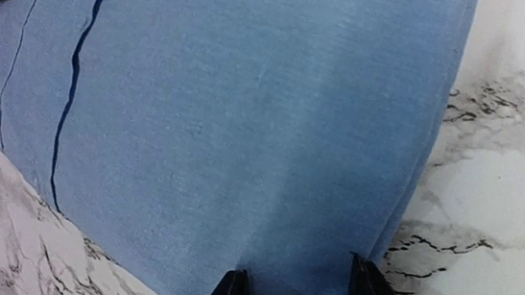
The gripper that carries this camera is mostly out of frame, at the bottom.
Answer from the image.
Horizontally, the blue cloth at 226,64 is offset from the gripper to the left.
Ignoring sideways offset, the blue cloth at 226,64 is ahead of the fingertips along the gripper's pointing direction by 50 mm.
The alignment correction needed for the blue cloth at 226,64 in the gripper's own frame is 25 mm to the left and 54 mm up.
